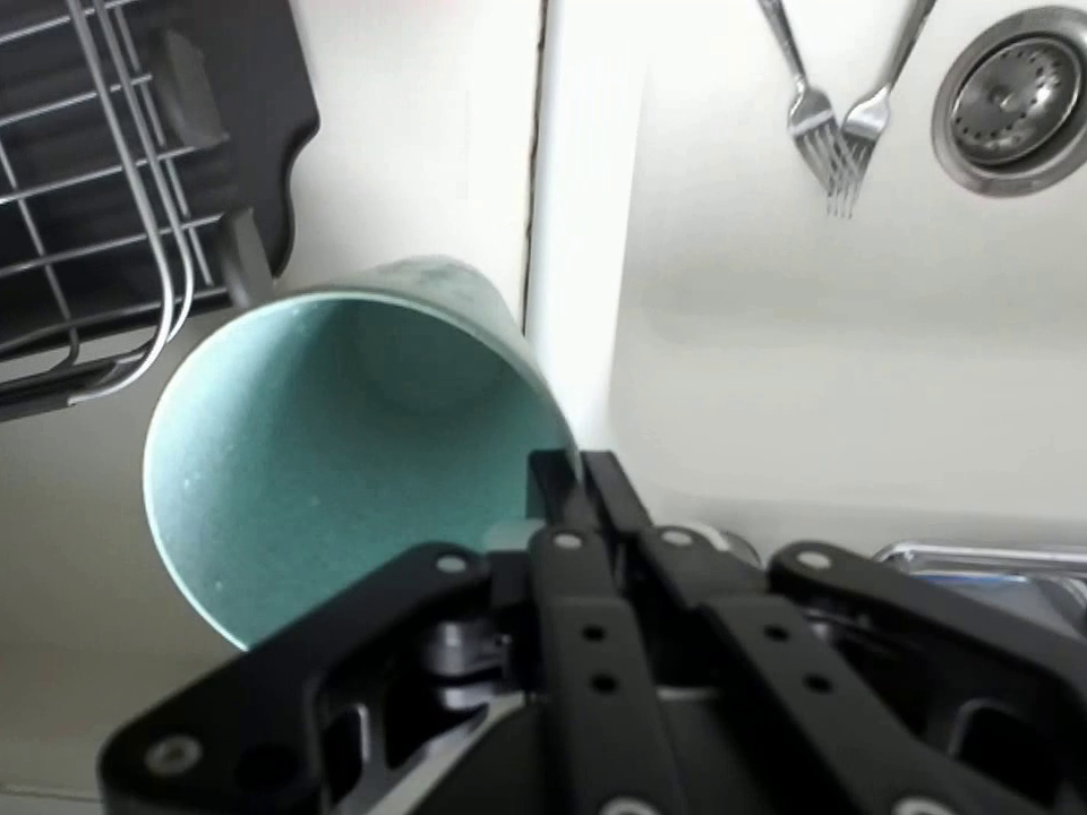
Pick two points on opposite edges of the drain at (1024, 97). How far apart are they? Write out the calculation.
Physical span ≈ 11.2 cm
Edge pixels: (970, 43), (1086, 159)
Span in the image = sqrt((1086 - 970)^2 + (159 - 43)^2) = 164 px
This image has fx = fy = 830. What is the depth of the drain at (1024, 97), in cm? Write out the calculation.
Distance from the camera = focal length * physical span / span in the image = 830 * 11.2 / 164 = 56.7 cm
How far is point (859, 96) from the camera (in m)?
0.534
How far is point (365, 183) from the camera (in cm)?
40.0
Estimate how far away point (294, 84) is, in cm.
37.5
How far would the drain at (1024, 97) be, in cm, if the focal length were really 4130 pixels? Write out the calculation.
Distance from the camera = focal length * physical span / span in the image = 4130 * 11.2 / 164 = 282.0 cm
